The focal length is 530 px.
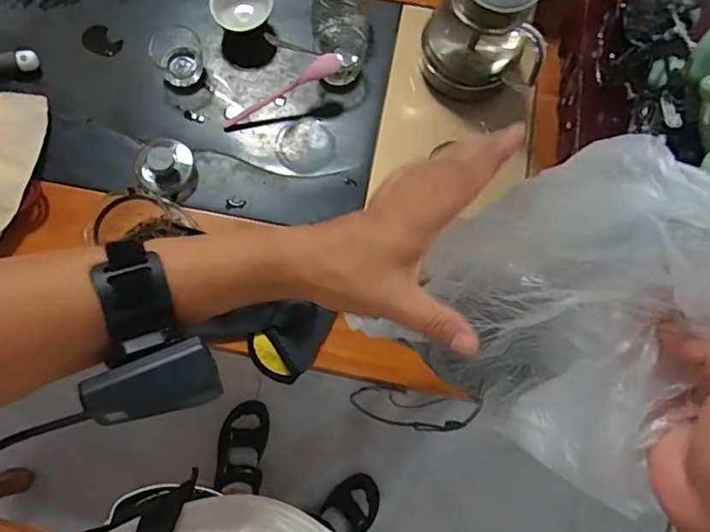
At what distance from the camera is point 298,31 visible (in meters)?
0.749

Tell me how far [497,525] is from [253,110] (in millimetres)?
1170

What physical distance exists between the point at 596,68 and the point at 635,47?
52 millimetres

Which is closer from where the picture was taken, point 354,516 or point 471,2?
point 471,2

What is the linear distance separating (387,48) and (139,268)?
0.597 m

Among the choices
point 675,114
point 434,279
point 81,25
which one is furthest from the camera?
point 81,25

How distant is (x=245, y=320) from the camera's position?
0.638 meters

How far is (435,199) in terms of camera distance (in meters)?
0.321

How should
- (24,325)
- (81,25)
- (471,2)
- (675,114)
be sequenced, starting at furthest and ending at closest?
(81,25) > (471,2) > (675,114) > (24,325)

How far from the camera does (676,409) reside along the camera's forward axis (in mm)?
295

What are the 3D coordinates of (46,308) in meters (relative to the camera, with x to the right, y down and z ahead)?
(-0.166, 0.023, 0.270)

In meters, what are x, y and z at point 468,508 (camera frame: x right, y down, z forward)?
(0.274, 0.600, 1.352)

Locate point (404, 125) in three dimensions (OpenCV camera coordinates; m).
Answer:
(0.065, -0.189, 0.724)

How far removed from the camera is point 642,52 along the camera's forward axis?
2.104 ft

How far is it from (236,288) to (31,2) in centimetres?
74.2

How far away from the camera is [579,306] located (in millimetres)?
309

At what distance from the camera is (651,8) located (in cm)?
64.1

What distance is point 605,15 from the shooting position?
0.688 m

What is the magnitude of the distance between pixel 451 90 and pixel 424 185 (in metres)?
0.479

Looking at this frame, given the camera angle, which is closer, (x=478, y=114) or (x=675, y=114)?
(x=675, y=114)

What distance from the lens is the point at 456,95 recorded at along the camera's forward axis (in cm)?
76.1

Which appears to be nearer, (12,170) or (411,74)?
(12,170)

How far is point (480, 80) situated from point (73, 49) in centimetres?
58.1
